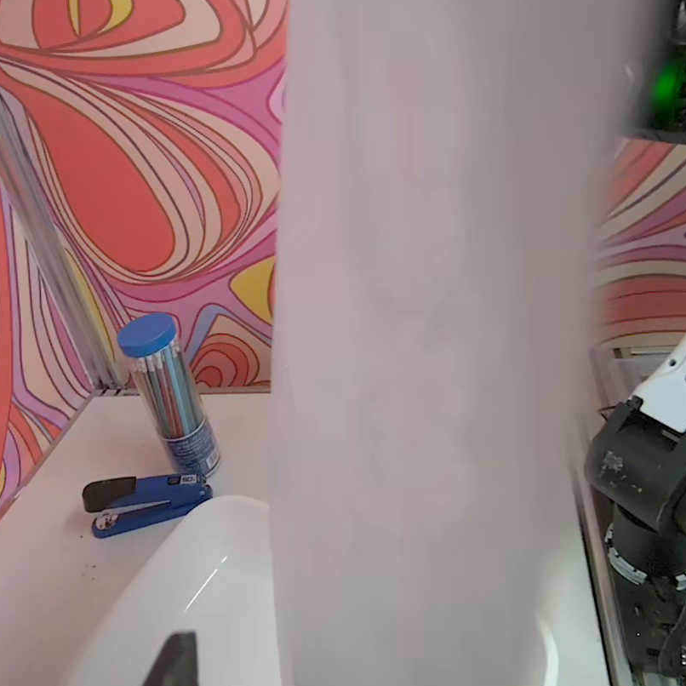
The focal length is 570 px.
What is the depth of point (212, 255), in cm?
84.9
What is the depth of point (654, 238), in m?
0.66
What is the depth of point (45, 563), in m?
0.69
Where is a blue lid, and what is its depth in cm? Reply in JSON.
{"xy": [150, 332], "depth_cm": 66.1}
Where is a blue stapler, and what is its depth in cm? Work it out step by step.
Pixel: (127, 502)
Endpoints: (89, 512), (206, 482)
Size in pixels = sqrt((206 - 89)^2 + (512 - 482)^2) = 121 px
Actual size: about 14.6 cm
Depth = focal length * actual size / size in pixels = 570 * 14.6 / 121 = 68.8 cm
